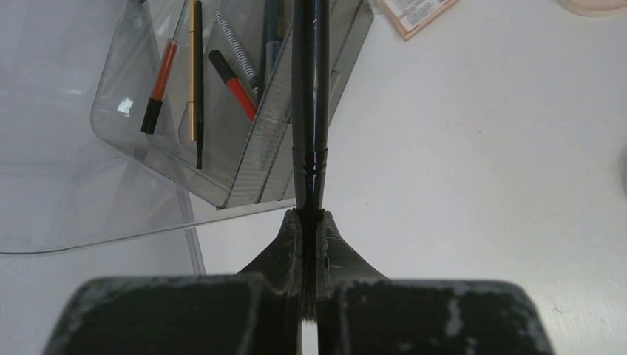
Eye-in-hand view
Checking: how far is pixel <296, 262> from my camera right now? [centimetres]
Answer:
8.7
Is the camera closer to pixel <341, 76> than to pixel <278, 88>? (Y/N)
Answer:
N.
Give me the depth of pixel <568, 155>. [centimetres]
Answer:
30.6
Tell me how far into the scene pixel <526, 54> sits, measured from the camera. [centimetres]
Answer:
31.9
